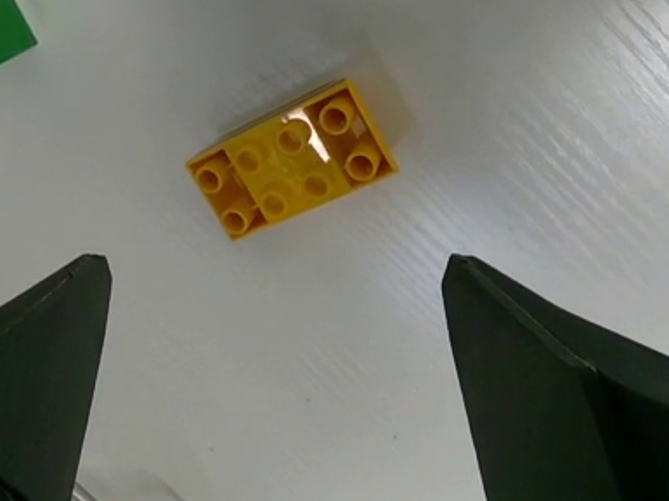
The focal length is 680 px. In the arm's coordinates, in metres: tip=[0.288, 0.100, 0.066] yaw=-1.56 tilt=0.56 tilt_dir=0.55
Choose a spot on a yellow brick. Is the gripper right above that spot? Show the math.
Yellow brick: pixel (292, 160)
Spot straight below the gripper: (342, 166)
Gap right in the image ≈ -0.016 m
Gap up in the image ≈ 0.000 m
Image right, in the arm's axes = (cos(yaw), sin(yaw)) = (cos(-1.56), sin(-1.56)) = (0.011, -1.000)
Image up, in the arm's axes = (-sin(yaw), cos(yaw)) = (1.000, 0.011)
Move = gap right · image right + gap up · image up = -0.016 · (0.011, -1.000) + 0.000 · (1.000, 0.011) = (0.000, 0.016) m
Goal = tip + move = (0.288, 0.100) + (0.000, 0.016) = (0.288, 0.116) m
Distance to move = √(0.000² + 0.016²) = 0.016 m
Lined up (within 0.02 m)? 0.016 < 0.02, so yes
